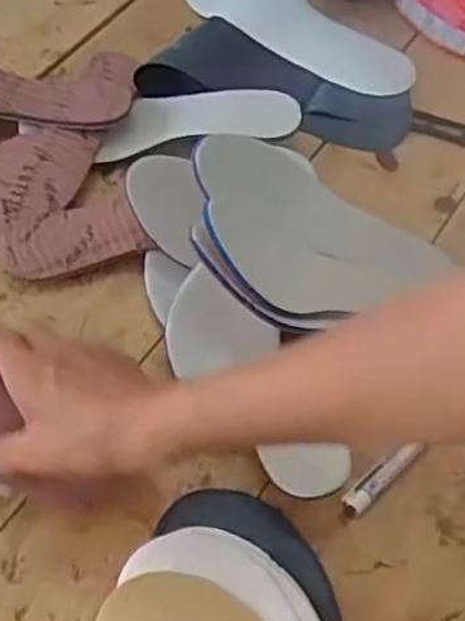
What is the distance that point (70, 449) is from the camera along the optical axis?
16.42 inches

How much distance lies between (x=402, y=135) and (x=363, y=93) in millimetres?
58

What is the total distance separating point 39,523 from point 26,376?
4.51 inches

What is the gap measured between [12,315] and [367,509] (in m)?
0.279

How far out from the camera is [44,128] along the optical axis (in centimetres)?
64.0

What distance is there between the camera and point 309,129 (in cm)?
70.7

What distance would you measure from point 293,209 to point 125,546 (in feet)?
0.842

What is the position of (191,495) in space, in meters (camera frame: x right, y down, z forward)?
(-0.027, 0.118, 0.521)

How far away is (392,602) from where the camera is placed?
498mm

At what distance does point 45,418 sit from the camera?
43.0 cm

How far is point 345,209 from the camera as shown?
1.951 feet

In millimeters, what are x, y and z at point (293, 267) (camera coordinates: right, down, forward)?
(42, -31, 571)

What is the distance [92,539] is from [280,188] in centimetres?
27.1

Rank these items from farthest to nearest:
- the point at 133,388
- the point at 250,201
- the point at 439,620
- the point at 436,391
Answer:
the point at 250,201 → the point at 439,620 → the point at 133,388 → the point at 436,391

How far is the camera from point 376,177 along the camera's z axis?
68.1 cm

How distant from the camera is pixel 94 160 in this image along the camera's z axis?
2.121ft

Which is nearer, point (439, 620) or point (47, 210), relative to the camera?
point (439, 620)

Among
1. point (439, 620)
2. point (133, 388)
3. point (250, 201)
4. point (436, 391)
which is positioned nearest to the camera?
point (436, 391)

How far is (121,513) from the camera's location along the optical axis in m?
0.510

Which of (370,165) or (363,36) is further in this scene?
(363,36)

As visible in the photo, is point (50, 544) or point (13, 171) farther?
point (13, 171)

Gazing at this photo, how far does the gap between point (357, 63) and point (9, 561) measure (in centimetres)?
52.5

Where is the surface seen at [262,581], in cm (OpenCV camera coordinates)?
(1.7, 16.1, 48.8)
